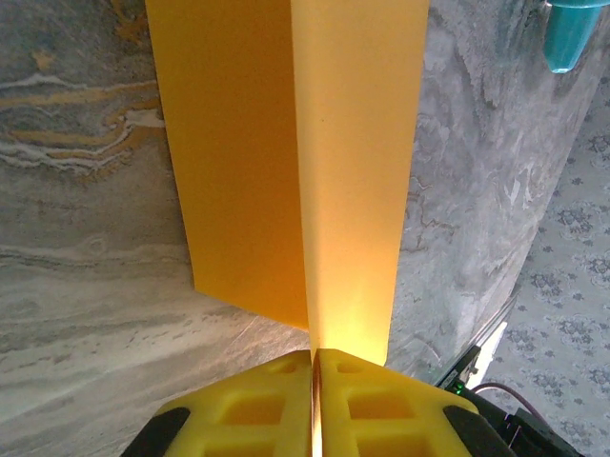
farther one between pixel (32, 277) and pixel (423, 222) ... pixel (423, 222)
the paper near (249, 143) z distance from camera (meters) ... 0.069
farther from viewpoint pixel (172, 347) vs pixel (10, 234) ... pixel (172, 347)
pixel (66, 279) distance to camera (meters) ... 0.073
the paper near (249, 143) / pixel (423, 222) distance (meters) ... 0.149
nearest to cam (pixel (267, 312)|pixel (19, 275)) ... pixel (19, 275)
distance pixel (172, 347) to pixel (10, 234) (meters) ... 0.050
